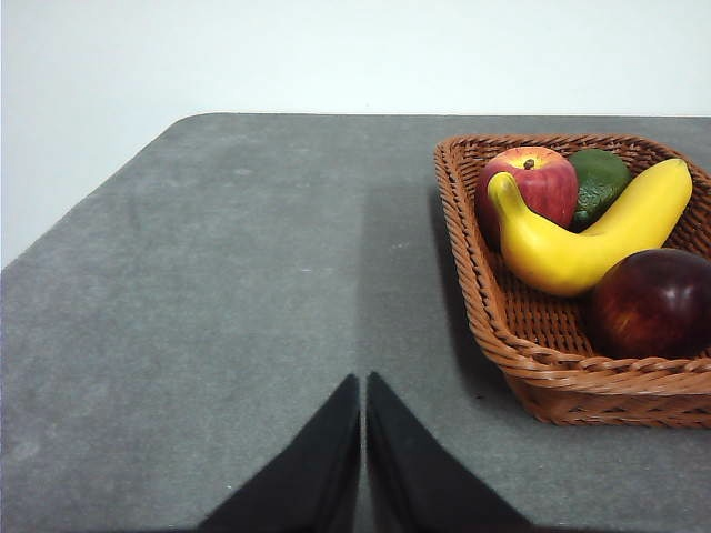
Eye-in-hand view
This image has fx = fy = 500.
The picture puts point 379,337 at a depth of 31.2 cm.
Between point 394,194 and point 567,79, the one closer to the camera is point 394,194.
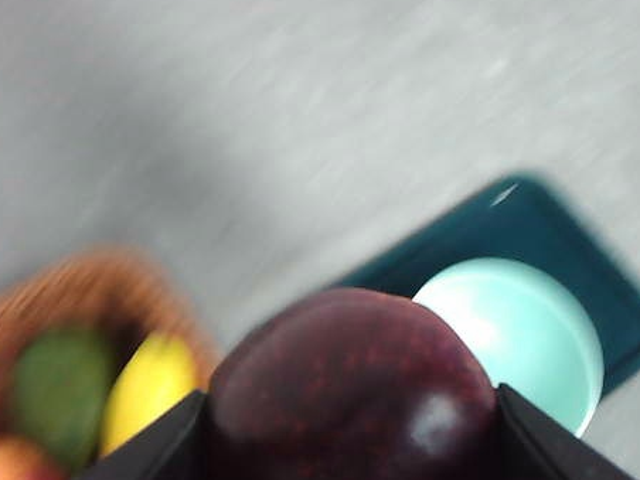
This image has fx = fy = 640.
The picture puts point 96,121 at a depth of 48.0 cm.
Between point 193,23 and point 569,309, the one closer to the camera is point 569,309.
